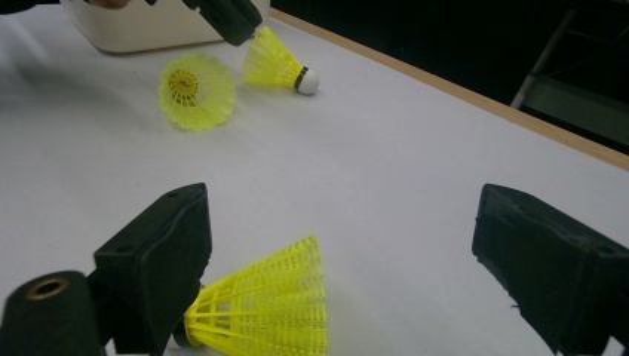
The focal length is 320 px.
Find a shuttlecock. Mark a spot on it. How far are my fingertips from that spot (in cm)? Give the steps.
Where the fingertips would meet: pixel (339, 202), depth ≈ 11.2 cm
Shuttlecock: pixel (198, 91), depth ≈ 28.5 cm
Ahead = object depth - fingertip depth = 28.5 - 11.2 = 17.3 cm
Right of the fingertips ≈ -11.1 cm
Down from the fingertips ≈ -8.6 cm
Straight-line distance = √(ahead² + right² + down²) = √(17.3² + (-11.1)² + (-8.6)²) = 22.3 cm
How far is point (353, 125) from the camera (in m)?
0.33
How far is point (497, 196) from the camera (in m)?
0.08
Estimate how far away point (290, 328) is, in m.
0.12
